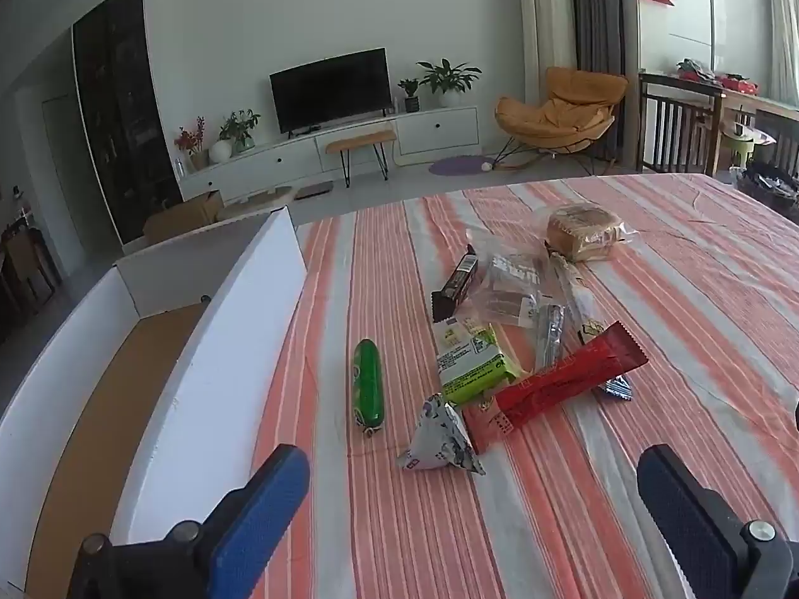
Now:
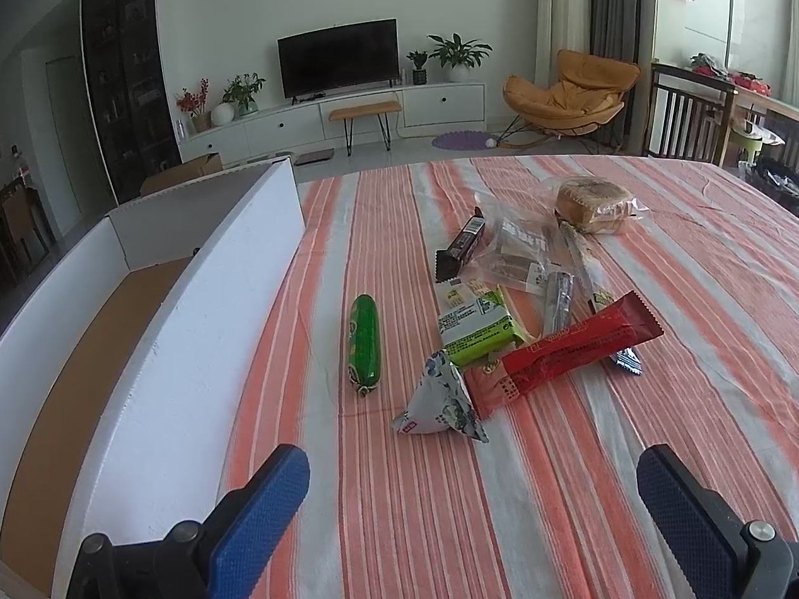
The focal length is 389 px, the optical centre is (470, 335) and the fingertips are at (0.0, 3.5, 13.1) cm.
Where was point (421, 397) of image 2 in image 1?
[421, 436]
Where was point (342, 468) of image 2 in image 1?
[353, 504]
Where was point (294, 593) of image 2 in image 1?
out of view
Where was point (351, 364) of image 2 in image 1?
[356, 407]
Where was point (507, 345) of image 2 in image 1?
[501, 382]
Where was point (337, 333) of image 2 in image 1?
[342, 377]
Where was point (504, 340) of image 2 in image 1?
[497, 377]
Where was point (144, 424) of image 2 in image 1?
[169, 472]
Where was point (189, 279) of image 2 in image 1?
[202, 332]
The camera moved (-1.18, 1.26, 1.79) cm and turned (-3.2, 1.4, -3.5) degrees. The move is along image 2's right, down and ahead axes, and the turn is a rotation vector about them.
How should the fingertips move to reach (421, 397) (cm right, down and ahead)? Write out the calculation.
Match in image 1: (421, 436)
Lens distortion: too large to triangulate
Depth ≈ 22.3 cm
Right of the camera = (x - centre x) * depth / focal length = (421 - 470) * 22.3 / 389 = -2.8 cm
Down from the camera = (y - centre y) * depth / focal length = (397 - 335) * 22.3 / 389 = 3.6 cm
From the fingertips = (right, down, depth) - fingertips = (-2.8, 3.6, 22.3) - (0.0, 3.5, 13.1) = (-2.8, 0.1, 9.2) cm
Would closing now pinch that exact spot? no
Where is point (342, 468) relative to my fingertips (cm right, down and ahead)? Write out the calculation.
Match in image 1: (353, 504)
Lens distortion: too large to triangulate
Depth ≈ 22.0 cm
Right of the camera ≈ -7.9 cm
Down from the camera ≈ 8.2 cm
From the fingertips = (right, down, depth) - fingertips = (-7.9, 8.2, 22.0) - (0.0, 3.5, 13.1) = (-7.9, 4.7, 8.9) cm
Would closing now pinch that exact spot? no
